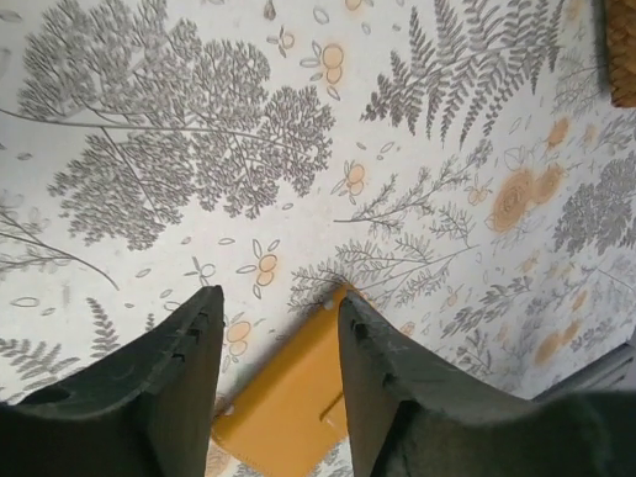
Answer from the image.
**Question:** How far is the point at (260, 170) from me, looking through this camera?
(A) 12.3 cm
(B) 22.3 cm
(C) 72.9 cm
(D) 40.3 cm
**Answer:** B

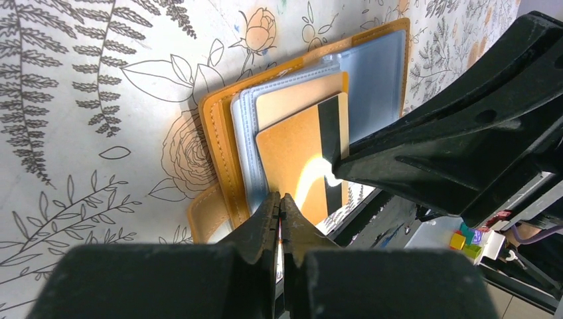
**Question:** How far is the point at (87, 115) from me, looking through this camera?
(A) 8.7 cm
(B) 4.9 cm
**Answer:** A

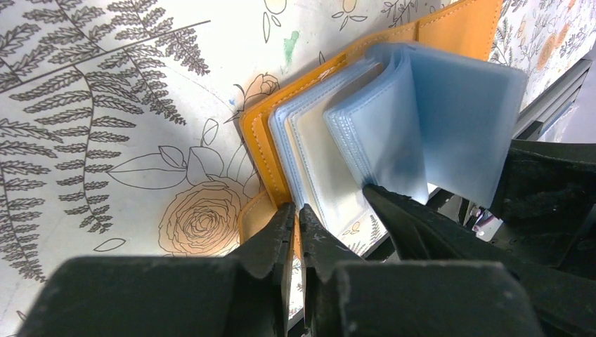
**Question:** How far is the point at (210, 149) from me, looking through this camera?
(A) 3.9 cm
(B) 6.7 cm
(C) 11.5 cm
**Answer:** C

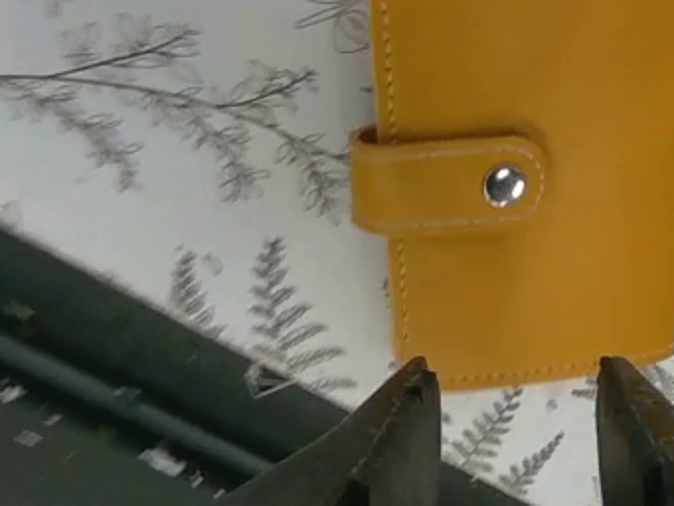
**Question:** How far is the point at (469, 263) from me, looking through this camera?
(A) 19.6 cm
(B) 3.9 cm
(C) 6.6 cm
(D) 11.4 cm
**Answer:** A

